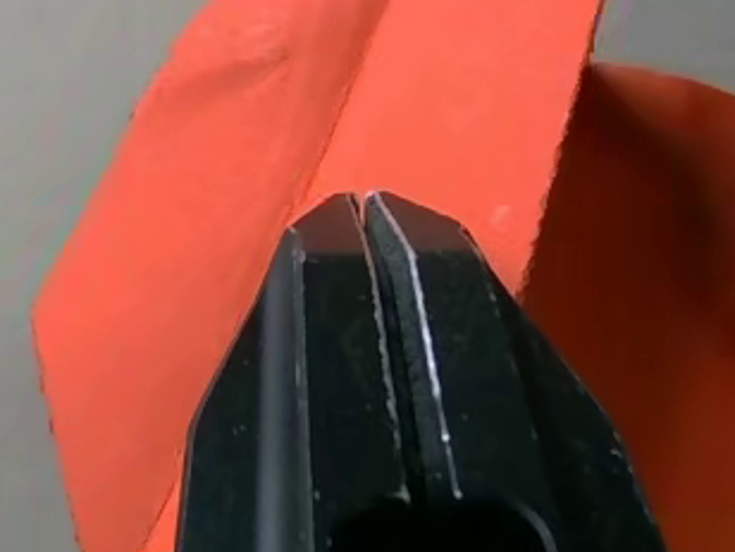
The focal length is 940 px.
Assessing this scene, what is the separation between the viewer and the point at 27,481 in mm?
111

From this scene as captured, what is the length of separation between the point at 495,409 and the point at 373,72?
74 millimetres

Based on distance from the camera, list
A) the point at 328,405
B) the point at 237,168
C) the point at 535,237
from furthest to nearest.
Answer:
the point at 237,168, the point at 535,237, the point at 328,405

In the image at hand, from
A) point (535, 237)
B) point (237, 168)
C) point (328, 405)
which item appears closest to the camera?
point (328, 405)

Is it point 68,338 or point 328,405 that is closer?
point 328,405

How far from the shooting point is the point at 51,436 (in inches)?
4.45

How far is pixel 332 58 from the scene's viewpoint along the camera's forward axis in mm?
130

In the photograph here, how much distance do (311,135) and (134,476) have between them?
1.93 inches

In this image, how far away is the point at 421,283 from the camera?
0.072 meters

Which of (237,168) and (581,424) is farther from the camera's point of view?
(237,168)

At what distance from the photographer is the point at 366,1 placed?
134 mm

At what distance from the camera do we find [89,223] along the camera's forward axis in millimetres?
127

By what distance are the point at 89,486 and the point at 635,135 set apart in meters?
0.085

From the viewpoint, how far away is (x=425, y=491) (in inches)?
2.41

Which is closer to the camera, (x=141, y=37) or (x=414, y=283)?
(x=414, y=283)

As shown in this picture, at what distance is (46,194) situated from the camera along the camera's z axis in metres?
0.129

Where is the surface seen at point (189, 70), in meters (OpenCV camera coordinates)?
(-0.027, -0.031, 0.137)

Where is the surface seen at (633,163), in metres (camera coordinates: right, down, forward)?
(0.036, -0.016, 0.131)

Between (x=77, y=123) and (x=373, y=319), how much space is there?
82 millimetres

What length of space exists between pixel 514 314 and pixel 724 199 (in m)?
0.069

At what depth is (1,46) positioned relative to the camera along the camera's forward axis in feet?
0.463

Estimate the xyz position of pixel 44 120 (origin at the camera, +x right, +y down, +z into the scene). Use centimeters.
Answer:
(-4.8, -2.3, 13.5)
